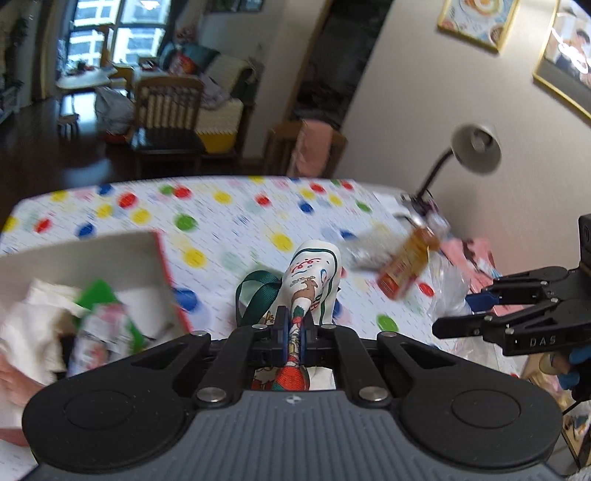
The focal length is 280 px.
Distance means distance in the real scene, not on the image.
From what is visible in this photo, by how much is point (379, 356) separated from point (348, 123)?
1.347 meters

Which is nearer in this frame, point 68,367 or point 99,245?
point 68,367

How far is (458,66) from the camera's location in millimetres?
725

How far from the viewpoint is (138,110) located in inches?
53.28

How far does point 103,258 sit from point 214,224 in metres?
0.252

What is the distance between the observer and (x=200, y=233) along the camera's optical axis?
1.627 feet

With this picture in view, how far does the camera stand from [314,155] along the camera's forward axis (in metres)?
1.229

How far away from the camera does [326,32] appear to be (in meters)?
3.185

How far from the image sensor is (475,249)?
763 mm

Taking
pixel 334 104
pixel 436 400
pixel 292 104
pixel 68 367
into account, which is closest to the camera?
pixel 436 400

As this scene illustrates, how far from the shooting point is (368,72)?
1073 millimetres

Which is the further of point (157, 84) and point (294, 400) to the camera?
point (157, 84)

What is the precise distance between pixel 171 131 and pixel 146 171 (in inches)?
14.07

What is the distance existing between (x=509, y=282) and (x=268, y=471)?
294mm

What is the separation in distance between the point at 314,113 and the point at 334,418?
11.778ft

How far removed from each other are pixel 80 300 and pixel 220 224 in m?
0.313

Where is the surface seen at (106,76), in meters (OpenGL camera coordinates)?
(-2.139, 1.971, -2.196)

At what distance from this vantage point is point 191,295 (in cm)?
39.3

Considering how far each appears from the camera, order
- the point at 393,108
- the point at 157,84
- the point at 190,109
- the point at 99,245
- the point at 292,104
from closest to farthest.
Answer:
the point at 99,245
the point at 393,108
the point at 157,84
the point at 190,109
the point at 292,104

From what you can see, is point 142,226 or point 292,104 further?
point 292,104

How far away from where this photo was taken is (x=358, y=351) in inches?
3.29

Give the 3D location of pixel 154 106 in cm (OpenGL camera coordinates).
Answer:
(-86.9, 88.7, -142.5)

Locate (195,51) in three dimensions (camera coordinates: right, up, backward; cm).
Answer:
(-116.1, 234.1, -256.9)
